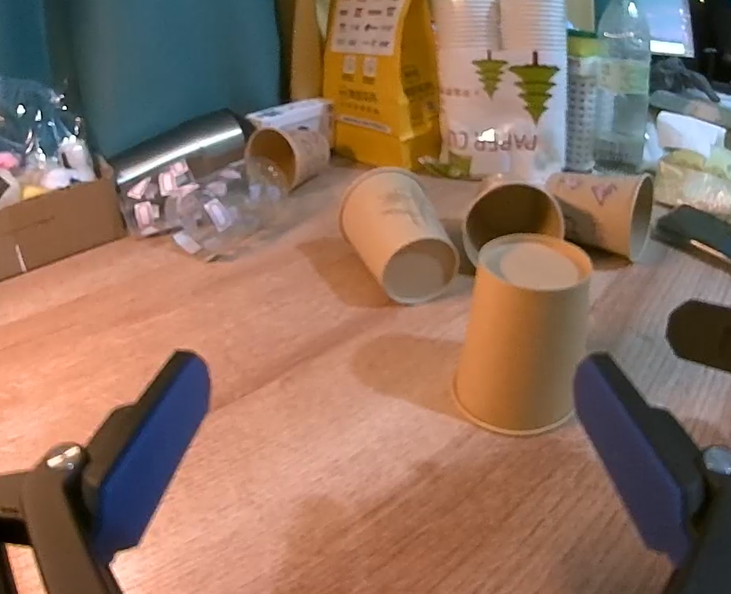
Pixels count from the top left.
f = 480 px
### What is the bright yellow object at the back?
It is a yellow paper bag with printing on it.

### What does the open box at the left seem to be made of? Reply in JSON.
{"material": "cardboard"}

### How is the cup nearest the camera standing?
It is standing upside down on its rim.

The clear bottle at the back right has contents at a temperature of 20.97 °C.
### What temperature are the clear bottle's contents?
20.97 °C

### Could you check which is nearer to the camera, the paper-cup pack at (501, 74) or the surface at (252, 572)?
the surface at (252, 572)

